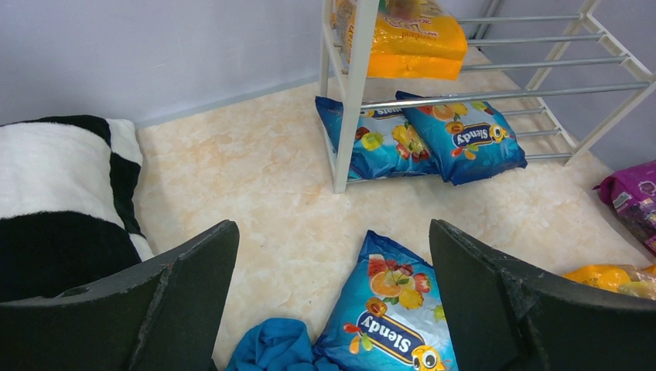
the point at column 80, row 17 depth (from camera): 46.3 centimetres
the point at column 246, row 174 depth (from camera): 56.6 centimetres
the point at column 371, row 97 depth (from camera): 69.0 centimetres
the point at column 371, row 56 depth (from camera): 36.8 centimetres
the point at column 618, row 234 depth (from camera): 55.2 centimetres
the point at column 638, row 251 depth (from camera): 53.8 centimetres
